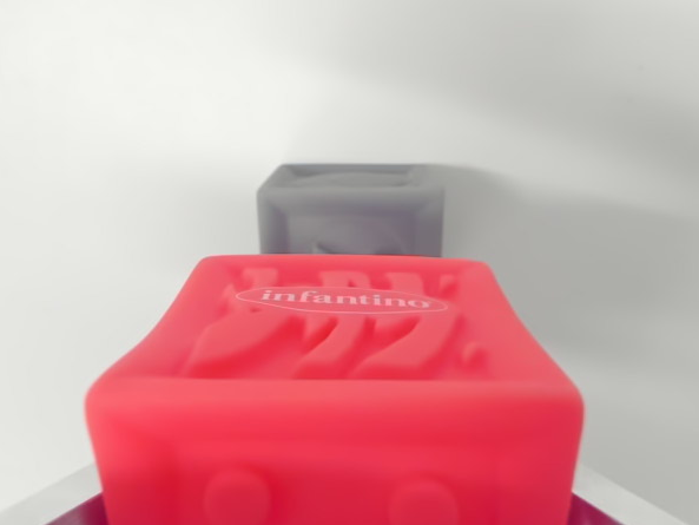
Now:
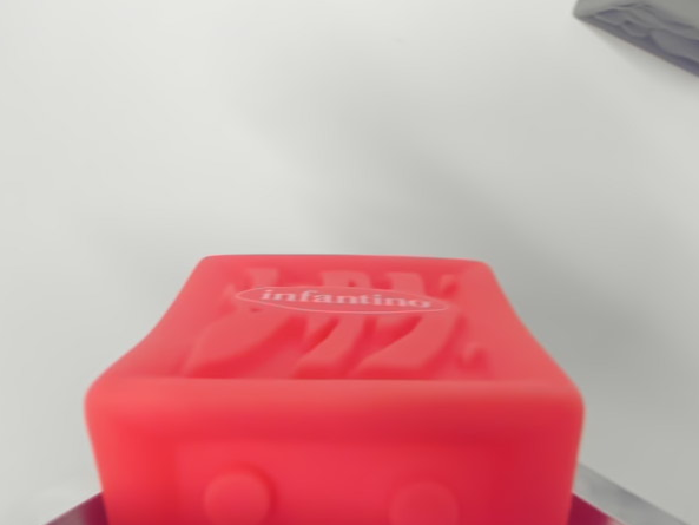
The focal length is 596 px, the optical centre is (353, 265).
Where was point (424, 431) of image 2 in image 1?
moved
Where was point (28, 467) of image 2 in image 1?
out of view
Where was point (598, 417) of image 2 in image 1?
out of view
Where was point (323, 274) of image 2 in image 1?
moved
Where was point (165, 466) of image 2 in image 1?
moved
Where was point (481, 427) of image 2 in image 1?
moved
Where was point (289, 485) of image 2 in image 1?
moved
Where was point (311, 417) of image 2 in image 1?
moved
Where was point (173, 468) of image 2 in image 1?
moved
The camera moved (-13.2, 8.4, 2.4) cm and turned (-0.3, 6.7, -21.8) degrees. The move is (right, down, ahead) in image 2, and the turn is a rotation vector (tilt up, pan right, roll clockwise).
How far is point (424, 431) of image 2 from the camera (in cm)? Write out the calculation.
In image 1: it moved, so can't triangulate
Estimated depth ≈ 7.0 cm
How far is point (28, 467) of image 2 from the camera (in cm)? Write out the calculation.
In image 1: out of view, so can't triangulate
Estimated depth ≈ 25.7 cm
